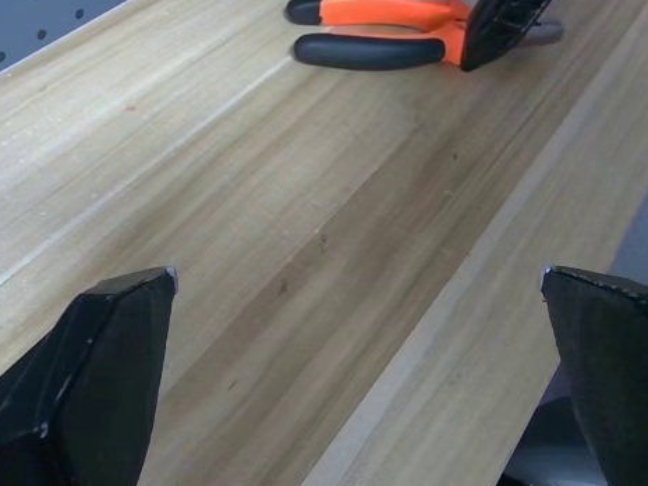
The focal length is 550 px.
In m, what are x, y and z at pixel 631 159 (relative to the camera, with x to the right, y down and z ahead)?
(0.165, -0.045, 0.295)

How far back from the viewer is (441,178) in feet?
0.886

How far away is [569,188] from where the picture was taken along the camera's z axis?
0.277 meters

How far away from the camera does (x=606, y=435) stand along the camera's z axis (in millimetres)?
84

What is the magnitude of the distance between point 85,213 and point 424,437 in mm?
165

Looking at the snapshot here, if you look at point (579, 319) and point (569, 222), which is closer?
point (579, 319)

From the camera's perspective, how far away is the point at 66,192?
235 millimetres

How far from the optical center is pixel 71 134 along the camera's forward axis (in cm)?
25.1

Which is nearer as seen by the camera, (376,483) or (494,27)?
(376,483)

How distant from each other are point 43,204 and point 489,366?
19.9 cm

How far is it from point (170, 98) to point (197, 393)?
0.485 feet

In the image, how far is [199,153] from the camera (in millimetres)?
257

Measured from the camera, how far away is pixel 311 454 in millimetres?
199

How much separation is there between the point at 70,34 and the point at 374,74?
0.163m

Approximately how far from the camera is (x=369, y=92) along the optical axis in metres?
0.294

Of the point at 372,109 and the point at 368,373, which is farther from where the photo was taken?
the point at 372,109

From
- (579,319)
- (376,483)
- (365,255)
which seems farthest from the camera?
(365,255)

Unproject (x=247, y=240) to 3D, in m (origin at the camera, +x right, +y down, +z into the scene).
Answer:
(-0.033, -0.001, 0.238)

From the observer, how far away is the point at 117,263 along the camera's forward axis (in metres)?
0.223

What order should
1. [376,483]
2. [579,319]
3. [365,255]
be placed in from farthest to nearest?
[365,255] > [376,483] > [579,319]

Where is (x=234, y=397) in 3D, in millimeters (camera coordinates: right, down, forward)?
(-33, 58, 206)

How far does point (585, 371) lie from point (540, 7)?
218 mm

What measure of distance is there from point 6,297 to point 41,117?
0.093m
